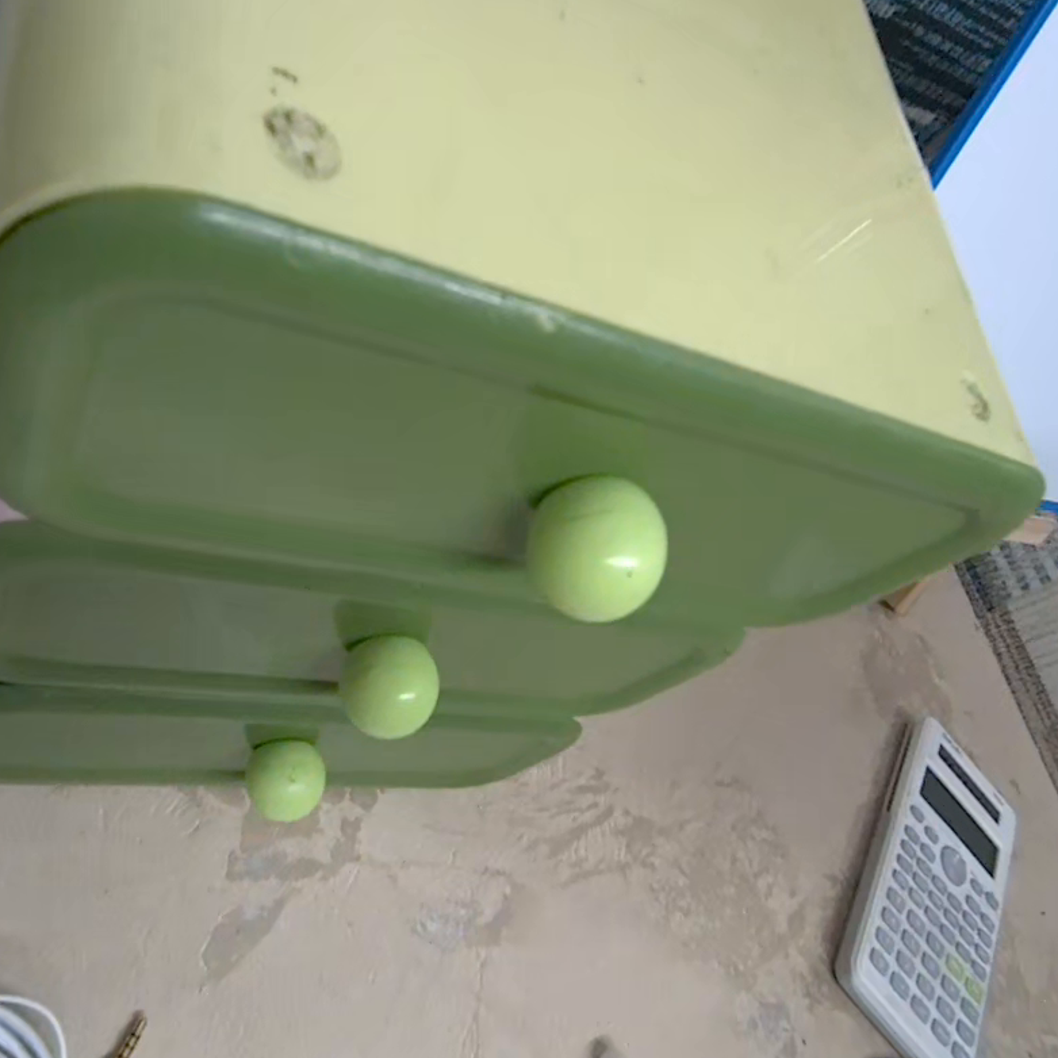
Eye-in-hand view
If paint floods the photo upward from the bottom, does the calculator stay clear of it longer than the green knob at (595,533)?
No
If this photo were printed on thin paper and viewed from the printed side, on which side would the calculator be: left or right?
Right
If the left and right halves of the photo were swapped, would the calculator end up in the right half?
No
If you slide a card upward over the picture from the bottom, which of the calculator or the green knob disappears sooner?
The calculator
